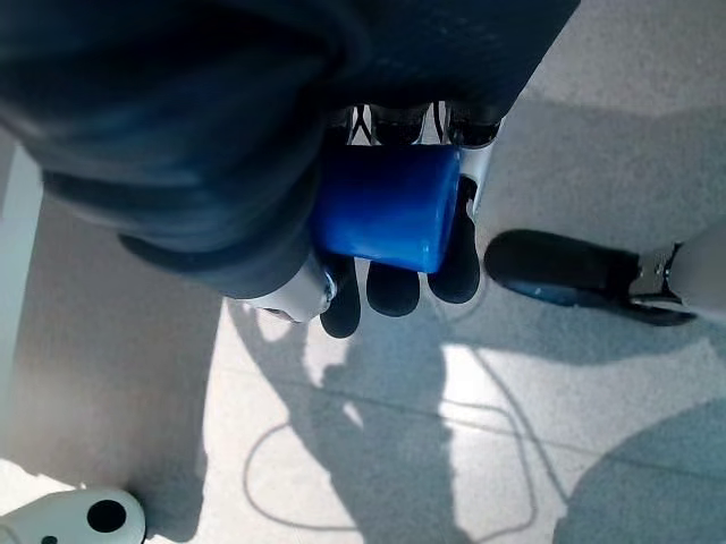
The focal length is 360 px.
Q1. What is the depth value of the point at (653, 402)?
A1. It's about 388 mm away.

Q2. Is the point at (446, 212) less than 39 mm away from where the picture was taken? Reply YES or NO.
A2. NO

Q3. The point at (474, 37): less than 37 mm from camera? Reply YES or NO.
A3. NO

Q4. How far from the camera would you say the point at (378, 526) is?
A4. I'd say 405 mm.

